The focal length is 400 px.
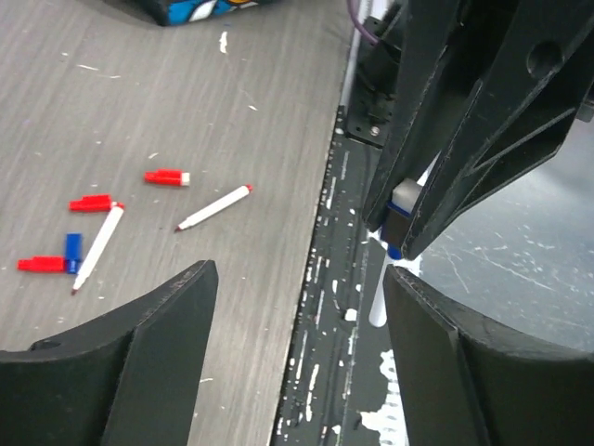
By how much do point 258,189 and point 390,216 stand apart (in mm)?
280

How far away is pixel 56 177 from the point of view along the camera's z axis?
363 mm

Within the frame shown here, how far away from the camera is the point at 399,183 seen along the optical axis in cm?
15.3

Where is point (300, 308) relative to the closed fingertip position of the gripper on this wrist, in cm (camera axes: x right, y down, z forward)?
(0.3, 6.6, 24.6)

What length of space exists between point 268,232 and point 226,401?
0.161 m

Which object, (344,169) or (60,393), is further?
(344,169)

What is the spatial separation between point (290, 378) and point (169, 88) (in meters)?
0.319

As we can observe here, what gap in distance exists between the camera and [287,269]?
15.87 inches

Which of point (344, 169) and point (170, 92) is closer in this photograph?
point (170, 92)

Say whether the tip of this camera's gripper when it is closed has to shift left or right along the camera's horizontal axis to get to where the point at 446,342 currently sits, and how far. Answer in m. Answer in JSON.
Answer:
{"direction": "right", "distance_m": 0.031}

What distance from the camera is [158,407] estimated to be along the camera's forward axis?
9.1cm

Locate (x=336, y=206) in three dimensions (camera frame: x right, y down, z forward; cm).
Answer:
(4.4, -1.8, 44.4)

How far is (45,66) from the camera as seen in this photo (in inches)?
15.47

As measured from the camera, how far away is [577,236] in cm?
54.9

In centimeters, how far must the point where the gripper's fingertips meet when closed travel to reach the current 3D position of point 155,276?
25.0

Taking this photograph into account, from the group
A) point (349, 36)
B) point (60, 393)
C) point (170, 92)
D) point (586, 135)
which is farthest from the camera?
point (586, 135)

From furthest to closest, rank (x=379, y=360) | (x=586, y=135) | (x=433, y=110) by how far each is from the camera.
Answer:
(x=586, y=135) > (x=379, y=360) > (x=433, y=110)

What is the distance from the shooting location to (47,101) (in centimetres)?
38.2

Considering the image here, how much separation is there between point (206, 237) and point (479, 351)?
13.44 inches

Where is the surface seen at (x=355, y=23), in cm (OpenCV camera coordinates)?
(7.9, -26.6, 53.3)

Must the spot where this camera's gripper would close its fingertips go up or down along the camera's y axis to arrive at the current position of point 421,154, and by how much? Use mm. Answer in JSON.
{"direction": "up", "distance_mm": 45}

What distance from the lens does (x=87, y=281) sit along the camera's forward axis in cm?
34.3

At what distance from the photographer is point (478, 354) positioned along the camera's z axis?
0.068 meters

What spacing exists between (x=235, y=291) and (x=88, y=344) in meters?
0.311

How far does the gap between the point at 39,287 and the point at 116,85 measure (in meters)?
0.209

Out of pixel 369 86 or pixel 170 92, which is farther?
pixel 369 86

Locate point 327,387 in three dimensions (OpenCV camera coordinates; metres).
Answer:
(0.028, 0.155, 0.376)
